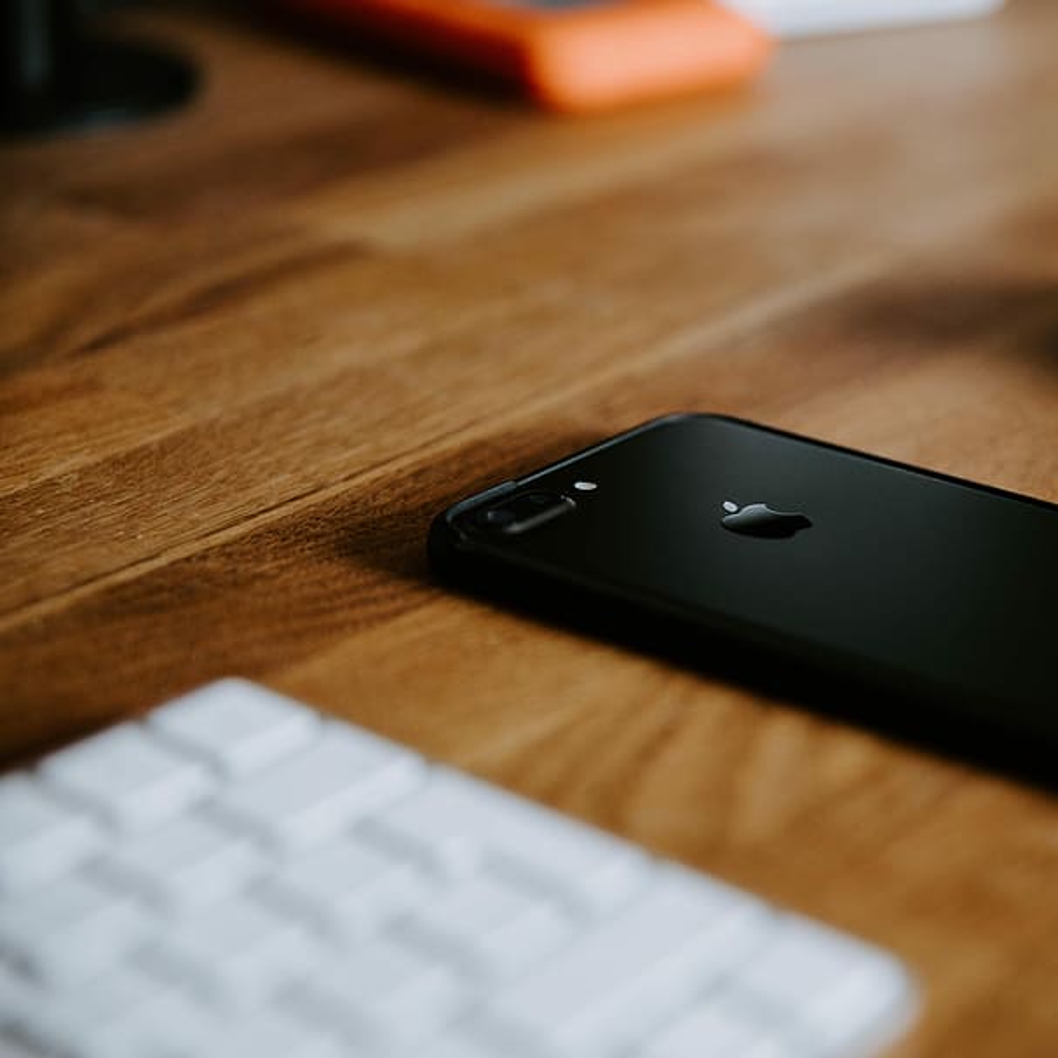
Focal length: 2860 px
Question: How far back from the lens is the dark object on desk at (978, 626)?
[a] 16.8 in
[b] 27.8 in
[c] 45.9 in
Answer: a

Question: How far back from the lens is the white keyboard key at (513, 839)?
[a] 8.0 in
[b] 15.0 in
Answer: b

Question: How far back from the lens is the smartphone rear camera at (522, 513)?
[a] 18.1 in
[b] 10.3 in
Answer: a

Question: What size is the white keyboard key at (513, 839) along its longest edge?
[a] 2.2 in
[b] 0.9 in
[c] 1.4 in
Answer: c

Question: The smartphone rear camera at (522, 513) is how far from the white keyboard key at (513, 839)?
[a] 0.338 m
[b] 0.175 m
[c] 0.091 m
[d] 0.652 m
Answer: c

